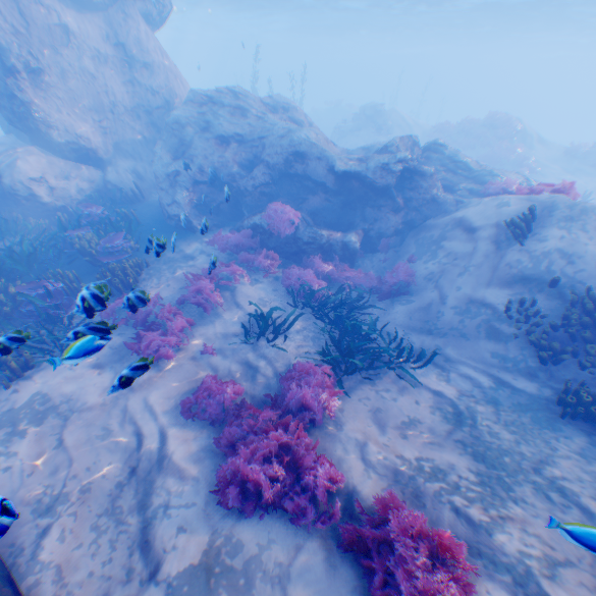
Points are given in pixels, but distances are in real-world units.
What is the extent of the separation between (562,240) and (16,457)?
1320cm

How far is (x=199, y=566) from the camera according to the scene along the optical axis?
423cm

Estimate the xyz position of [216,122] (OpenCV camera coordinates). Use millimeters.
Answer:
(-3578, -7628, 14340)

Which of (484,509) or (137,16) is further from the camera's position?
(137,16)

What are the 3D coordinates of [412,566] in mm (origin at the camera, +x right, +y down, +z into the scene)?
(1331, 3153, 3773)

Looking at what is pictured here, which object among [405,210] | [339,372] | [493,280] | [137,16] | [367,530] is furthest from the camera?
[137,16]

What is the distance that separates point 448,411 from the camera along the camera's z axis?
690 cm

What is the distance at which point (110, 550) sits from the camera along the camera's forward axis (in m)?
4.51

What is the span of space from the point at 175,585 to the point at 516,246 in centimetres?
1073

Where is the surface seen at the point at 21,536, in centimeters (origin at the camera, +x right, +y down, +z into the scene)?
(-420, 363, 473)

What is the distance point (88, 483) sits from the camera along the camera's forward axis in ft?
17.9

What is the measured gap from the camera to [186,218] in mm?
12548

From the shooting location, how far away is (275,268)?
11373 millimetres

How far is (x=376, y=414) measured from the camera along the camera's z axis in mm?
6875

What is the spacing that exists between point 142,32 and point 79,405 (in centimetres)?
1761

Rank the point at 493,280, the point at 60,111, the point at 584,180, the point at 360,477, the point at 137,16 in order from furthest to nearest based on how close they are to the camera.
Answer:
the point at 584,180 → the point at 137,16 → the point at 60,111 → the point at 493,280 → the point at 360,477

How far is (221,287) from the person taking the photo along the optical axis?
10247 mm

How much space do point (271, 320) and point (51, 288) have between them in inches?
248

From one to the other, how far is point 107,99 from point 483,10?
3888 centimetres

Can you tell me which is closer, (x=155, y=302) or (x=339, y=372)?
(x=339, y=372)

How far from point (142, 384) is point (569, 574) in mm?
7785

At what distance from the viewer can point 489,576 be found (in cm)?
394

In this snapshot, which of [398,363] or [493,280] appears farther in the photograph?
[493,280]
